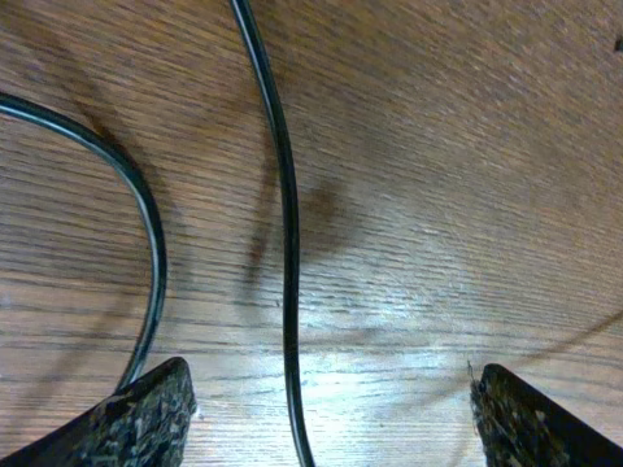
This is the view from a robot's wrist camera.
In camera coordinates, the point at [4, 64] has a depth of 7.8 centimeters.
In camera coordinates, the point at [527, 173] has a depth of 12.0 centimeters.
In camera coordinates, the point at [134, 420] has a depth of 7.1 centimeters.
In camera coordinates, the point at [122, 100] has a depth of 8.5 centimeters.
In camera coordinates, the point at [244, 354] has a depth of 12.2 centimeters.
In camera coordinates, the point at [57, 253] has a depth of 9.5 centimeters.
